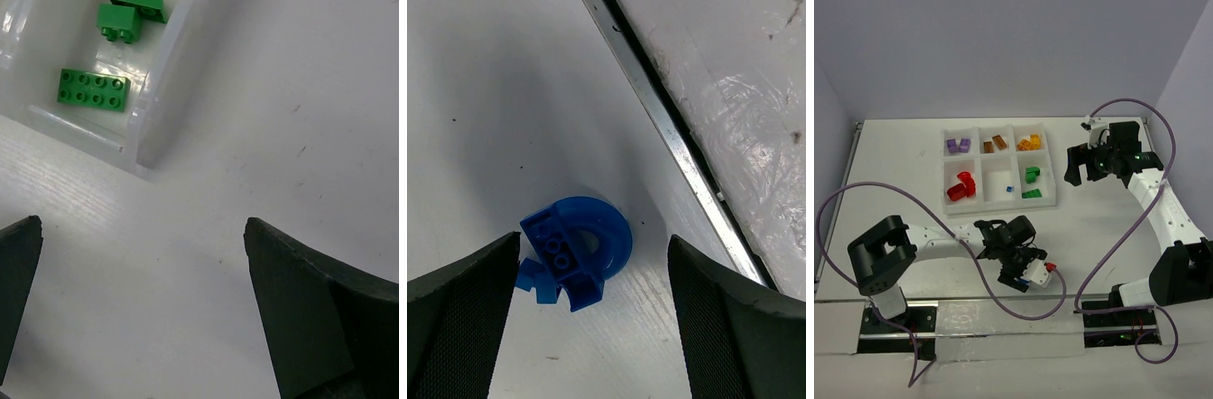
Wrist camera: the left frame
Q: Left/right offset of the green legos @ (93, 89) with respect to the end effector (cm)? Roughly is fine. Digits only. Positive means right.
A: -5
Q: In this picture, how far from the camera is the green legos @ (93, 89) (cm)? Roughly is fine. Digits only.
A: 33
